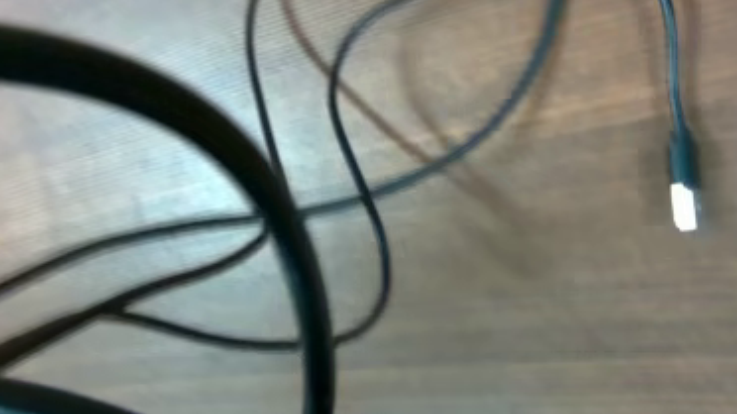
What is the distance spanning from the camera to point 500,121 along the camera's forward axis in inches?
9.51

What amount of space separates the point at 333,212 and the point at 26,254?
19.3cm

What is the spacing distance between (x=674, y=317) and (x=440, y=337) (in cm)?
8.6

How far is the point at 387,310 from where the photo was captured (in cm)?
26.3

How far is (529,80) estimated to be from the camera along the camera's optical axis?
0.777ft

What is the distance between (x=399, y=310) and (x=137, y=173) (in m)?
0.149

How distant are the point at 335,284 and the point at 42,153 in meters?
0.184

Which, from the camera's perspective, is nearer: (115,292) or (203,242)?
(203,242)

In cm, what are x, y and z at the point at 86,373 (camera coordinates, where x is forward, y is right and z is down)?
(33.8, -15.1, 8.9)

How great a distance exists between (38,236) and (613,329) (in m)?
0.295

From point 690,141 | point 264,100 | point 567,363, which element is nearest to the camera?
point 690,141

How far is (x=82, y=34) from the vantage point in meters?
0.329

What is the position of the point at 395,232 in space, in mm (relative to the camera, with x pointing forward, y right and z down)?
(261, 11, 11)

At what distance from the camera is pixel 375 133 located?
0.263 meters

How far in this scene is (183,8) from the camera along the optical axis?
302 millimetres

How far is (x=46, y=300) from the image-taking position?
0.348 metres

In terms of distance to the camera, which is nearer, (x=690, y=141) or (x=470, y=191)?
(x=690, y=141)

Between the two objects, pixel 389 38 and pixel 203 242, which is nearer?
pixel 389 38

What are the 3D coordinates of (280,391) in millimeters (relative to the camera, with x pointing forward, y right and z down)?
(286, -40, 84)

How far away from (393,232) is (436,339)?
0.046 meters

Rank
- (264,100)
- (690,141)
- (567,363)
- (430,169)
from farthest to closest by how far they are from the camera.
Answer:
(264,100) > (430,169) > (567,363) > (690,141)

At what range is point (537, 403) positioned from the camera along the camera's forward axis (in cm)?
23.8

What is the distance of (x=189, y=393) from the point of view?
0.309 m
